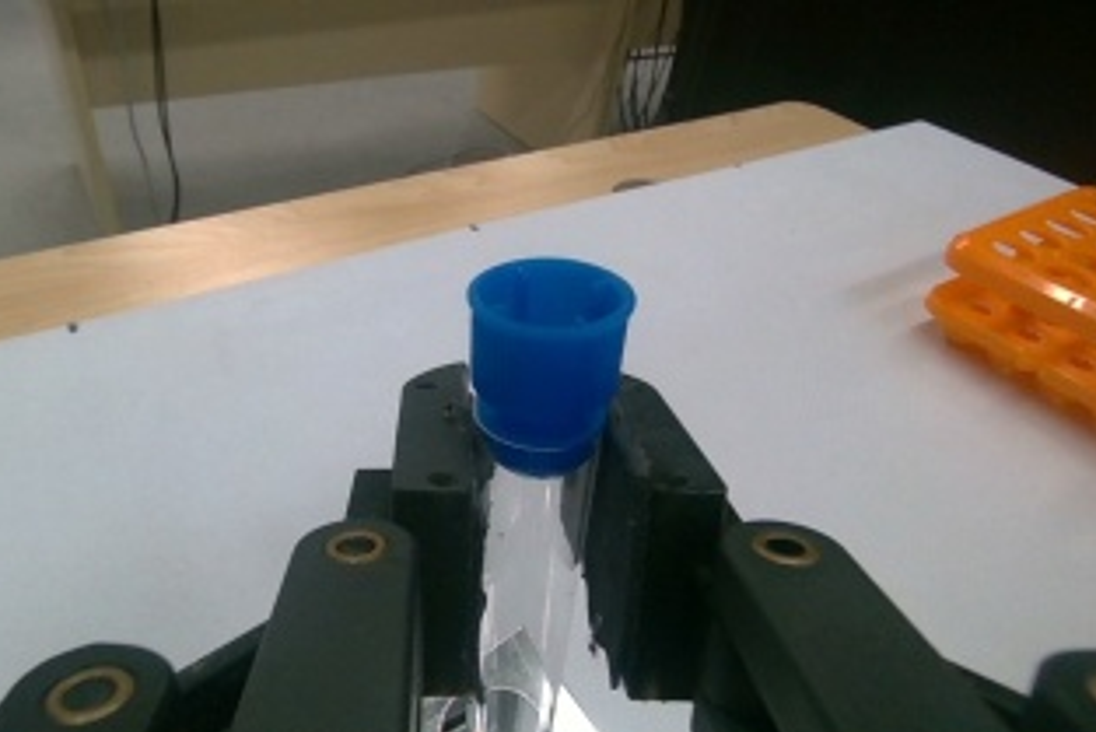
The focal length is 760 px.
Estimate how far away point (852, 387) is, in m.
0.32
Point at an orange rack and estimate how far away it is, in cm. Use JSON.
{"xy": [1066, 295], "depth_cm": 30.0}
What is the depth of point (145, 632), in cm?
21.6
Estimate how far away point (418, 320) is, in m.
0.34
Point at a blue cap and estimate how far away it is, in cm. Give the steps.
Position in the image: (551, 306)
Edges: (551, 260), (551, 474)
Size in the image = 474 - 260 = 214 px
Physical size ≈ 2.5 cm
Depth = focal length × physical size / size in the image = 760 × 2.5 / 214 = 8.9 cm
